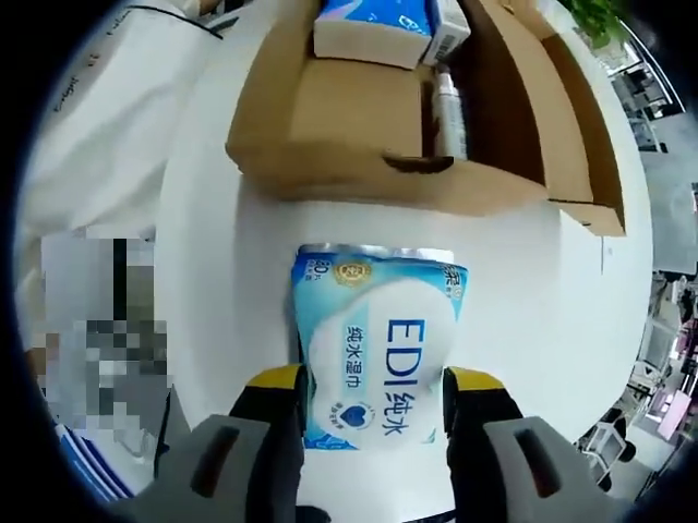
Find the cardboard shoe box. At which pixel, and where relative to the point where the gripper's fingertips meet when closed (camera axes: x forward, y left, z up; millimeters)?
[360,135], offset (33, 17, 158)

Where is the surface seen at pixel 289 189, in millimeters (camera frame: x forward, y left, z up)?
(128, 47, 47)

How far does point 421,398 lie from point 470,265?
120 mm

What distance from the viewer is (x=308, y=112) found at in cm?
15.4

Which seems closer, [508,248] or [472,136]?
[472,136]

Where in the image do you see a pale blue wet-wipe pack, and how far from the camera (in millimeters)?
[376, 349], 105 millimeters

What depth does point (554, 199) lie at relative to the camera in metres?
0.090

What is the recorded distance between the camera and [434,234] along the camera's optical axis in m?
0.177

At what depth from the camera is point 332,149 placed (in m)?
0.078

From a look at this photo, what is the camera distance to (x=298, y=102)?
152 mm

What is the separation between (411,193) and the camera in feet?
0.425

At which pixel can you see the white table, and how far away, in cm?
(545,306), 20.1 cm

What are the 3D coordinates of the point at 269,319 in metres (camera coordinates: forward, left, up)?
(0.165, 0.076, -0.042)

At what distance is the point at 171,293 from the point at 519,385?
38.3 cm

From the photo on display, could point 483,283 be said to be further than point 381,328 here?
Yes

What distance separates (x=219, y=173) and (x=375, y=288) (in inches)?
6.34

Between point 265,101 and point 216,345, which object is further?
point 216,345

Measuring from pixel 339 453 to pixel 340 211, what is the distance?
23.6 cm

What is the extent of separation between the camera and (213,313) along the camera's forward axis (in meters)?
0.158

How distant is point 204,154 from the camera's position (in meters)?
0.148
